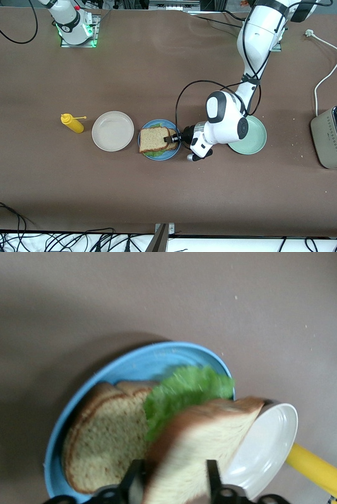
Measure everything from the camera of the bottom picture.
1. Gripper frame: the blue plate at pixel (144, 362)'s up/down offset from the tool axis?
[A] down by 0.073m
[B] up by 0.073m
B
2. Side of the top slice at pixel (201, 447) with respect to the end effector: left or right?
[A] right
[B] left
A
3. Tell me if the blue plate at pixel (144, 362) is further right than the fingers.
[A] Yes
[B] No
B
4. quick one: wrist camera frame, up or down for the fingers to point at the top slice at pixel (201, 447)
[A] down
[B] up
B
5. How far ahead along the tool axis is the blue plate at pixel (144, 362) from the TCP?
[A] 0.059m
[B] 0.119m
A
